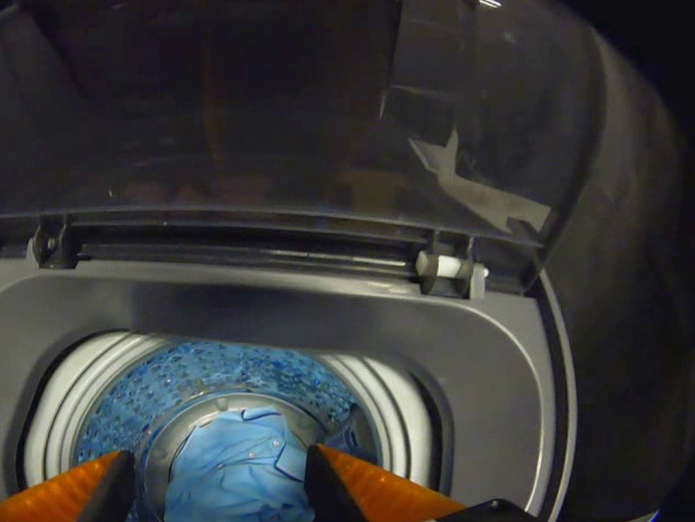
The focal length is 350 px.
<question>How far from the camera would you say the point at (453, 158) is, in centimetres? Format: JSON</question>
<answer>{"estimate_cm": 17.7}</answer>
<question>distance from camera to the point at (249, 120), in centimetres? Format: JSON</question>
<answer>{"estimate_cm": 15.2}</answer>
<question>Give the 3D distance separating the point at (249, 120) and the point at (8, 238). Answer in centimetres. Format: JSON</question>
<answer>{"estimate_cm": 21.6}</answer>
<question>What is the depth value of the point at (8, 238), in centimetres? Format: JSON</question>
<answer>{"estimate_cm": 17.5}</answer>
